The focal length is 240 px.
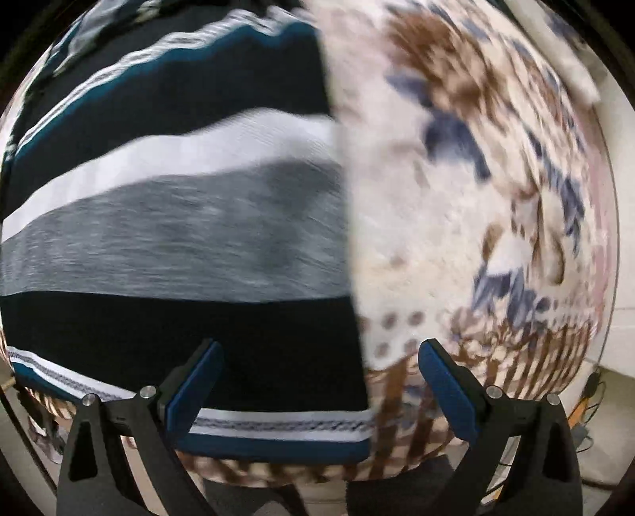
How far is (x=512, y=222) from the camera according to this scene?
0.548 feet

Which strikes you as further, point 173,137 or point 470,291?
point 470,291

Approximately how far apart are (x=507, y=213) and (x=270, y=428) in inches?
10.34

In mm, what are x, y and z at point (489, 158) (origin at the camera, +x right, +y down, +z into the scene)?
(150, -100, 161)

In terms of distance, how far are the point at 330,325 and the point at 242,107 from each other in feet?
0.510

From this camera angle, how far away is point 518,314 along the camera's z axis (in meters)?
0.175

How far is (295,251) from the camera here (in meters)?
0.146

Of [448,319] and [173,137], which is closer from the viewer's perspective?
[173,137]

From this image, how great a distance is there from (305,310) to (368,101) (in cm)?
15.5

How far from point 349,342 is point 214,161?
14.6 centimetres

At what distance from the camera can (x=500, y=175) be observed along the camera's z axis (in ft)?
0.535

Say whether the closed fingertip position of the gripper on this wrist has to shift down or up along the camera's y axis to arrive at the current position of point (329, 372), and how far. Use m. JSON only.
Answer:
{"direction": "down", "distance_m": 0.033}

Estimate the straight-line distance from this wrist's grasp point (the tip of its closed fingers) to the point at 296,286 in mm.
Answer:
34

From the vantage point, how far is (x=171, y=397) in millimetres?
65

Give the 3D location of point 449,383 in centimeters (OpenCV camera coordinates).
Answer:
(5.2, 4.5, 8.1)

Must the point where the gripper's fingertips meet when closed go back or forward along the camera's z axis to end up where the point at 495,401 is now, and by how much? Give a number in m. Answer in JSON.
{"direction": "back", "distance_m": 0.072}

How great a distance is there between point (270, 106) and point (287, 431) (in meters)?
0.226

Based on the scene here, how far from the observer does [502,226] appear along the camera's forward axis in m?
0.166

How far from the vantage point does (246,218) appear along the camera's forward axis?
0.456 feet

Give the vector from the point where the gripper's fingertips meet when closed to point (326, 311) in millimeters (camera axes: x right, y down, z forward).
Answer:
(4, -9, 22)

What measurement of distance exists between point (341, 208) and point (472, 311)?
0.436 feet

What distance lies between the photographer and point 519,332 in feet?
0.583

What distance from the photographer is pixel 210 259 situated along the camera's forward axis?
14.0 centimetres

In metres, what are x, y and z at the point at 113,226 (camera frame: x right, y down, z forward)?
(-0.151, -0.033, 0.128)
